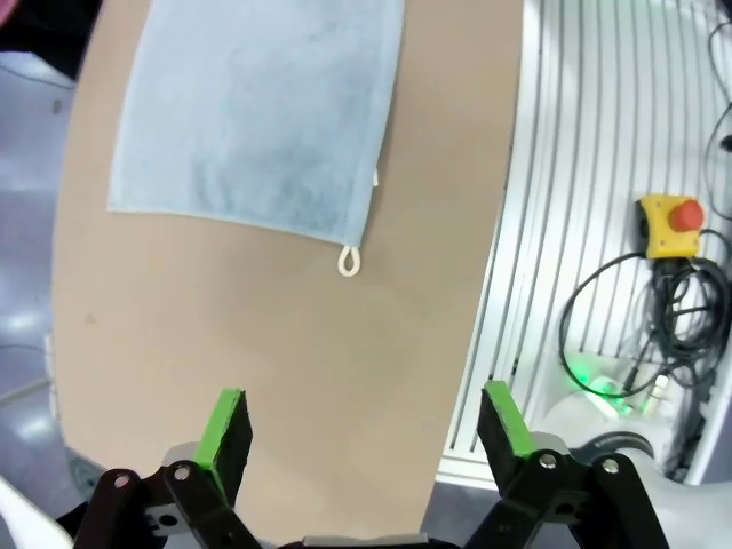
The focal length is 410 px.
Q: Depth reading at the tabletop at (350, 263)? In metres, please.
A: It's about 0.420 meters away.
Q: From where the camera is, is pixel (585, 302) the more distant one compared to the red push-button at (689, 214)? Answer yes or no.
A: Yes
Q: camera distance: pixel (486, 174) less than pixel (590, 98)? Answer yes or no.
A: Yes
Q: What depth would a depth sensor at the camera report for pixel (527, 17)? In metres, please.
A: 0.467 meters.
